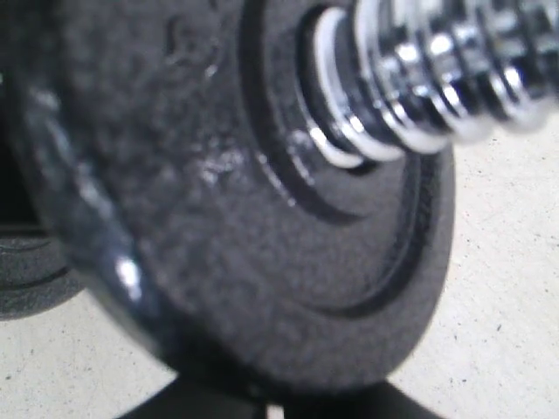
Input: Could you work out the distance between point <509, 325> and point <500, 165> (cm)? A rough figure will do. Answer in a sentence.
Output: The segment joining point <509, 325> and point <500, 165> has a length of 8cm.
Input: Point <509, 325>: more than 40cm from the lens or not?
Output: No
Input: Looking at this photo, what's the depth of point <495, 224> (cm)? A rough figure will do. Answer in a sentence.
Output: The camera sees point <495, 224> at a depth of 21cm.
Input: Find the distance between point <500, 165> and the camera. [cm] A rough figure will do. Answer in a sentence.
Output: From the viewpoint of this photo, point <500, 165> is 22cm away.
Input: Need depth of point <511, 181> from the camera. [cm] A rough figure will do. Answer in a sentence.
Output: Point <511, 181> appears at a camera distance of 21cm.
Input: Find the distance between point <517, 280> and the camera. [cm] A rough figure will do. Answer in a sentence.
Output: The range from the camera to point <517, 280> is 19cm.
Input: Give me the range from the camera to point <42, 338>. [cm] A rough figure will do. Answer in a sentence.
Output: The depth at point <42, 338> is 22cm.
